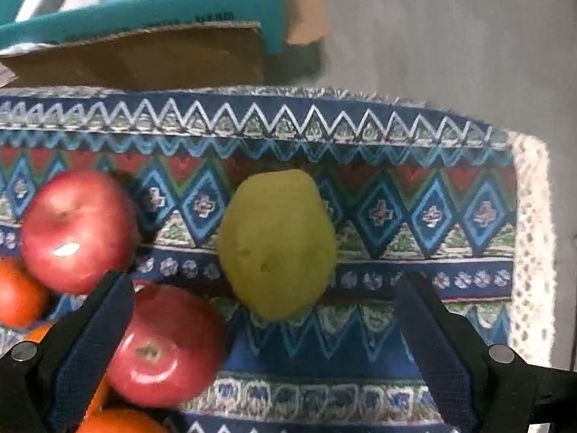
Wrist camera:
Keeping the pear near (277, 242) visible while masking the dark apple near (165, 345), from which side of the image should a card slide in: right or left?
left
If the gripper is at the image centre, which way, left or right, must it move in the image to reach the dark apple near (165, 345)?
left
